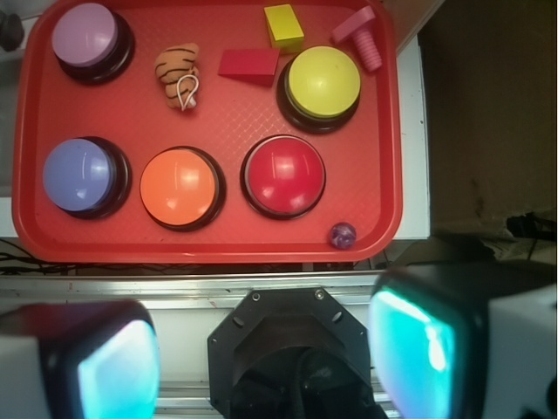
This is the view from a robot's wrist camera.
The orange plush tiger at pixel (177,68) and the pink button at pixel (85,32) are 9.8 cm apart.
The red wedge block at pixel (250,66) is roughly 3.4 cm across.
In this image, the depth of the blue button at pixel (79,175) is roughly 25.3 cm.
